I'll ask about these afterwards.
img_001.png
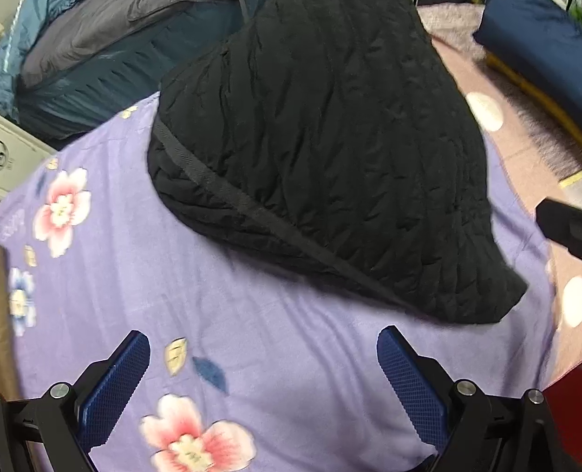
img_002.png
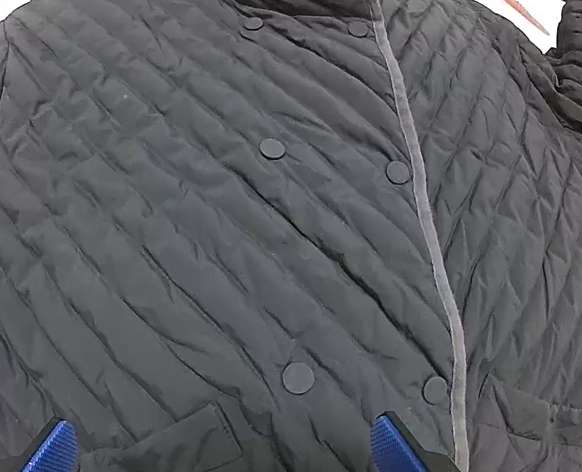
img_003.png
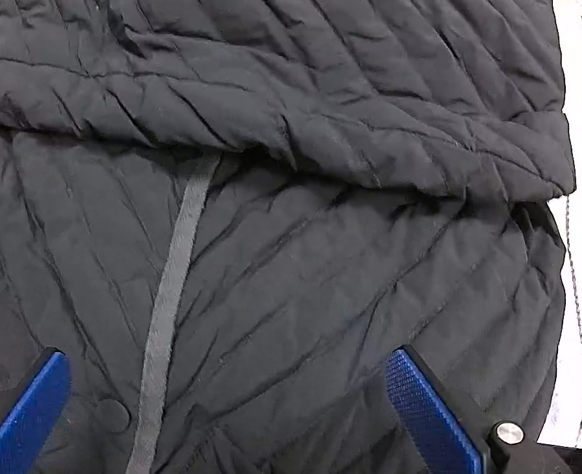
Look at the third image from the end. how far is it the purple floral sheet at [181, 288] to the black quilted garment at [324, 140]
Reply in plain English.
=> Best guess: 0.253 metres.
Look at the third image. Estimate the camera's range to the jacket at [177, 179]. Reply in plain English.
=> The camera is 0.190 metres from the jacket at [177, 179].
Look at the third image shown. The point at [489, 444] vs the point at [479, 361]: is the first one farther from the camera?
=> no
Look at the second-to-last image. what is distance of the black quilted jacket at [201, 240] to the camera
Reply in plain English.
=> Roughly 0.194 metres from the viewpoint.
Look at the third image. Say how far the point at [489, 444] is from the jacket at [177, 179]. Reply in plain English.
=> That's roughly 0.172 metres.
